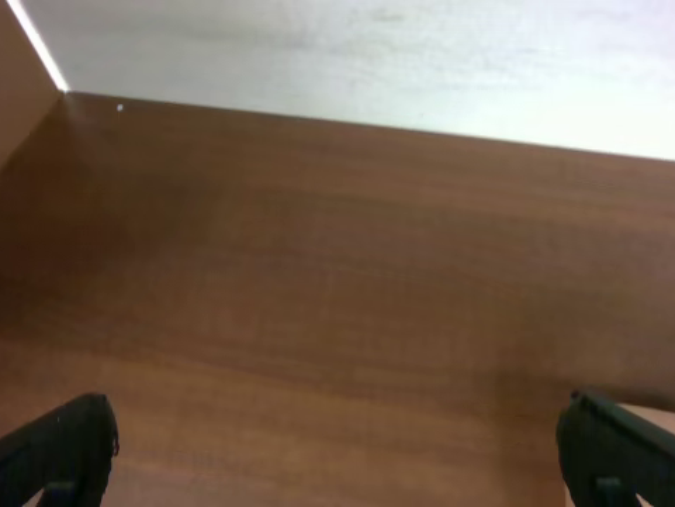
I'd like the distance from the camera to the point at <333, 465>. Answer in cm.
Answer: 43.3
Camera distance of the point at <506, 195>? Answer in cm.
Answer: 62.9
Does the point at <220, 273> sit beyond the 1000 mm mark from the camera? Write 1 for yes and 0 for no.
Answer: 0
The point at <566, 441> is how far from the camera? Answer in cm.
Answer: 9.3
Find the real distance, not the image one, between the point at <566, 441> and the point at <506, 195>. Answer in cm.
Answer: 58.1
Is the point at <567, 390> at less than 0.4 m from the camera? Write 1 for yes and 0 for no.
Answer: 0
